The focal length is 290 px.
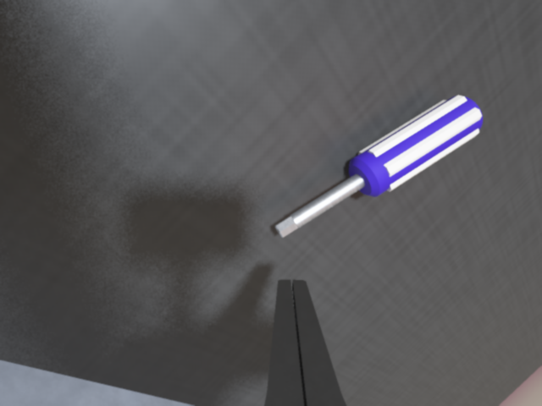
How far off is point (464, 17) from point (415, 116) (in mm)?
56

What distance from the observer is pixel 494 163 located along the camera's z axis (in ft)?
0.733

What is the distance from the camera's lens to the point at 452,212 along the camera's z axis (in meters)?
0.230

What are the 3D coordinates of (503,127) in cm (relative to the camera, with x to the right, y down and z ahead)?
(16.9, -5.5, 21.0)

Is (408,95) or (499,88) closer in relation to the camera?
(408,95)

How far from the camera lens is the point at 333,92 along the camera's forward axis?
148mm

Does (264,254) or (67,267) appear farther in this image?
(264,254)

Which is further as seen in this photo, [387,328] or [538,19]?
[387,328]

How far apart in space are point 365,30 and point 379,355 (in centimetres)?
28.0

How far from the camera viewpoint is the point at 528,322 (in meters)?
0.402

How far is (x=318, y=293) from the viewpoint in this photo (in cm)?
20.9

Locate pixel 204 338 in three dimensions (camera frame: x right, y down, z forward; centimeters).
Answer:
(-4.3, 8.8, 18.6)

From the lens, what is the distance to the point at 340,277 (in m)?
0.211

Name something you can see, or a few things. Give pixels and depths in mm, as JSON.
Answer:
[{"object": "screwdriver", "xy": [398, 156], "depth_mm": 151}]

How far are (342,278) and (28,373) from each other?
0.520 metres

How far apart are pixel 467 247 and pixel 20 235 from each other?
1.038 ft

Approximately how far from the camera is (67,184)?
12.1 cm

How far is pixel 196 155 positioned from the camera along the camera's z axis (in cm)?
13.5
